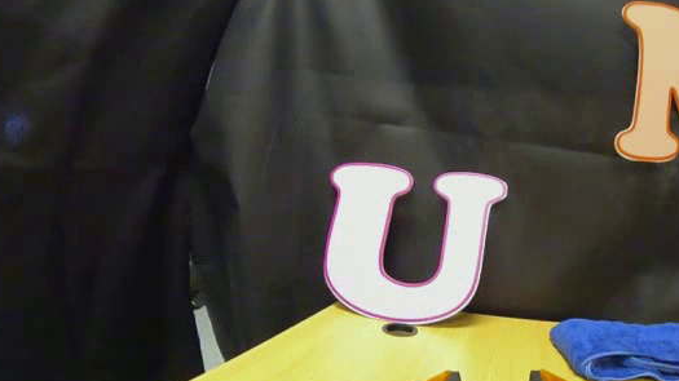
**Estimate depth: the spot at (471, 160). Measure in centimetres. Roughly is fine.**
roughly 66 cm

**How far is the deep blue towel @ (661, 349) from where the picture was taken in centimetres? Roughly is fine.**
roughly 39 cm

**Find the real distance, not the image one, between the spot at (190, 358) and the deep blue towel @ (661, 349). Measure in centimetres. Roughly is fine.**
roughly 77 cm

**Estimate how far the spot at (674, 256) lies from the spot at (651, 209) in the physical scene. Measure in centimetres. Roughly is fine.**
roughly 10 cm

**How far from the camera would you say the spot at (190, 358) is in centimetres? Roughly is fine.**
roughly 68 cm

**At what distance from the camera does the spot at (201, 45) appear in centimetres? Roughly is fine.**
roughly 61 cm

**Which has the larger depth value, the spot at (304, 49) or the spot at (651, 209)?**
the spot at (304, 49)

